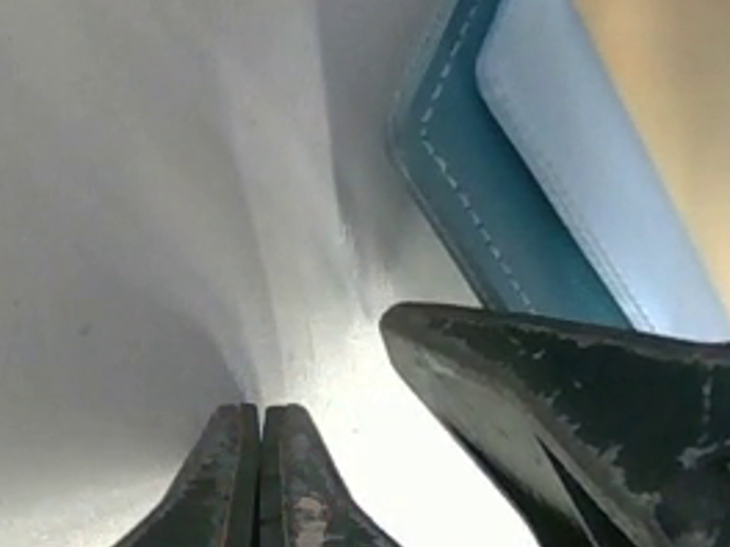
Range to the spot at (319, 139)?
It's about 5.7 in away.
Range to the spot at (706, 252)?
It's about 6.2 in away.
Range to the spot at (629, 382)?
It's about 3.7 in away.
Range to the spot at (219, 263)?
It's about 5.5 in away.
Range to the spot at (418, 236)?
It's about 6.3 in away.
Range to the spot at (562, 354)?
It's about 4.1 in away.
